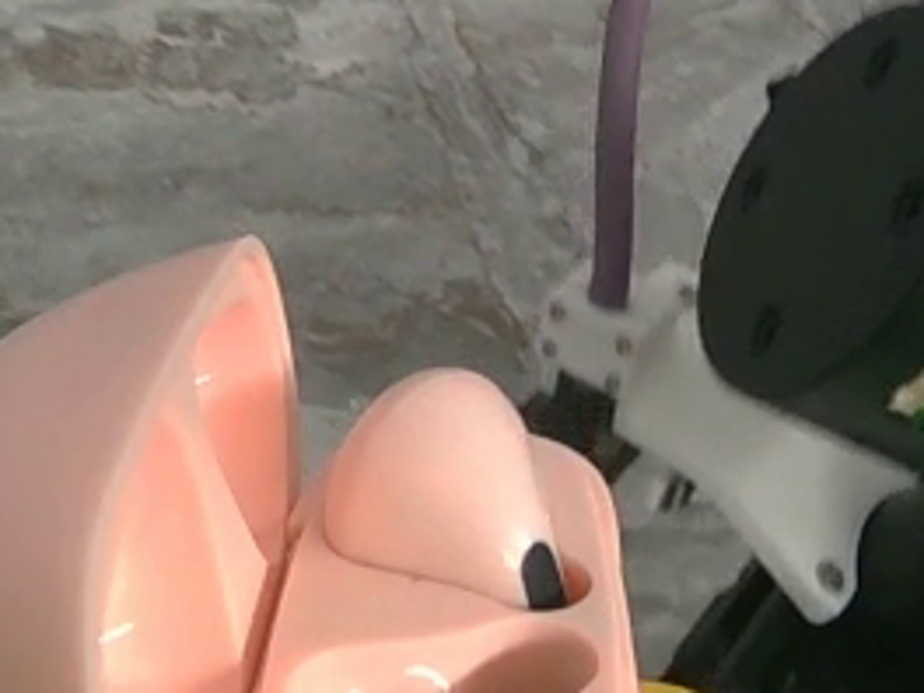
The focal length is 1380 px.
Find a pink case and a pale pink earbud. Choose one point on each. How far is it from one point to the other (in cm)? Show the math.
Pink case: at (138, 652), depth ~ 6.4 cm
Pale pink earbud: at (428, 495), depth ~ 8.0 cm
Offset in the image plane ~ 1.5 cm
Depth offset = 8.0 - 6.4 = 1.6 cm
Total distance = sqrt(offset in the image plane**2 + depth offset**2) = sqrt(1.5**2 + 1.6**2) = 2.2 cm
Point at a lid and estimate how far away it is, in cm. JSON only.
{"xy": [85, 523], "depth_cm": 5.7}
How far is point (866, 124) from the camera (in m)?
0.18
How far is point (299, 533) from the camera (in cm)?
8.3
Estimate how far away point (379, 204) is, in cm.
42.8
